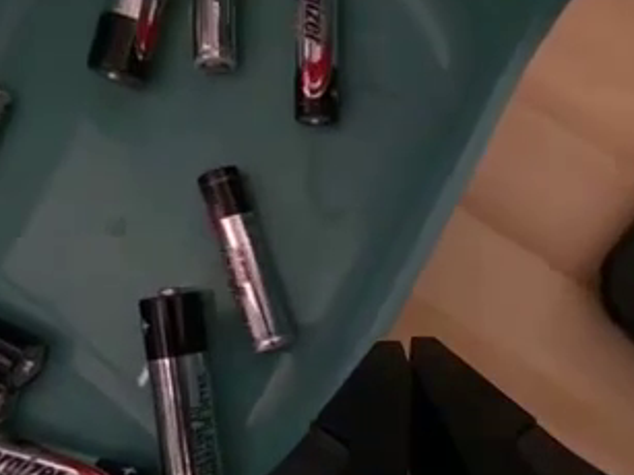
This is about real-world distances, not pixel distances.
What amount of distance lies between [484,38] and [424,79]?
0.016m

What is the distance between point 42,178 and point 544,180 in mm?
122

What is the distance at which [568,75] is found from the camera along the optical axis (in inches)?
6.32

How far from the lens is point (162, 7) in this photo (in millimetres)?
164

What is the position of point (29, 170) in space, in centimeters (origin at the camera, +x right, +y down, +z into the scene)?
(-7.1, -1.7, 16.7)

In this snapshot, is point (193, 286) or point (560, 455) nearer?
point (560, 455)

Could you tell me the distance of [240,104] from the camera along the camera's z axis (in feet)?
0.535

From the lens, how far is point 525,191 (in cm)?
16.0

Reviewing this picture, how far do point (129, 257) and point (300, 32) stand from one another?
0.067 metres

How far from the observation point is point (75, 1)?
17.0cm

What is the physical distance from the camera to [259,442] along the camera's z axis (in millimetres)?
156

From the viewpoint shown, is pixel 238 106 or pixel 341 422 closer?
pixel 341 422

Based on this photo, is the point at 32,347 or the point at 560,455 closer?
the point at 560,455

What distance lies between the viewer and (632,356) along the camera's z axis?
0.153 m

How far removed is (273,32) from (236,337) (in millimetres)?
74

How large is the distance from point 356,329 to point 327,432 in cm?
8.1

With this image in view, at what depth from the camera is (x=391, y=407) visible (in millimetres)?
79

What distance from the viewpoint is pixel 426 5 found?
0.158 meters

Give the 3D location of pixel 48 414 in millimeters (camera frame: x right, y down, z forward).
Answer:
(-65, 43, 162)

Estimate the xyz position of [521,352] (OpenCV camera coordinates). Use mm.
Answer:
(48, 27, 157)

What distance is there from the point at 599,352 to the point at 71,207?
13.0cm
